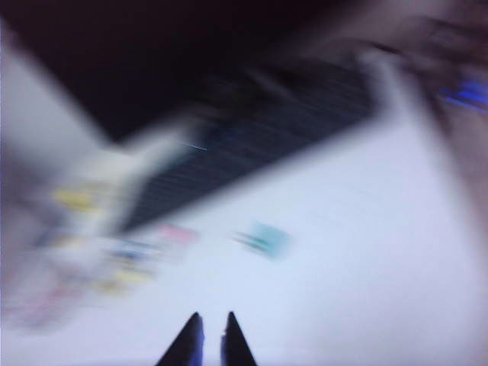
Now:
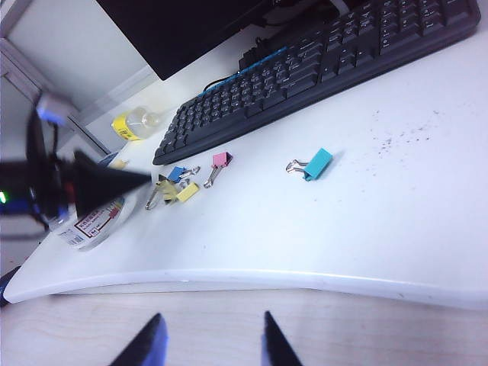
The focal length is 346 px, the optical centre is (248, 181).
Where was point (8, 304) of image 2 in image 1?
out of view
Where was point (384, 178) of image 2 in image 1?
[324, 252]
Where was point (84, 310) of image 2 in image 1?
out of view
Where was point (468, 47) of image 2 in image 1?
[388, 135]
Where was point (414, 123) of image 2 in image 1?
[347, 202]
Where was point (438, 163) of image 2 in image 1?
[367, 239]
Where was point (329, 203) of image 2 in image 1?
[278, 278]
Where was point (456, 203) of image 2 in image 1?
[382, 276]
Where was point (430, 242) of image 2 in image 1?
[363, 314]
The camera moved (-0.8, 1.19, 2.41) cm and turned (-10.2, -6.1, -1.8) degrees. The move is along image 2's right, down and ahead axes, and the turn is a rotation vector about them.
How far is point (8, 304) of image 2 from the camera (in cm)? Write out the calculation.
Same point in image 1: out of view, so can't triangulate
Depth ~ 68.4 cm
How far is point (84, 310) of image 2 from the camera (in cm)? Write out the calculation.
Same point in image 1: out of view, so can't triangulate
Depth ~ 48.7 cm
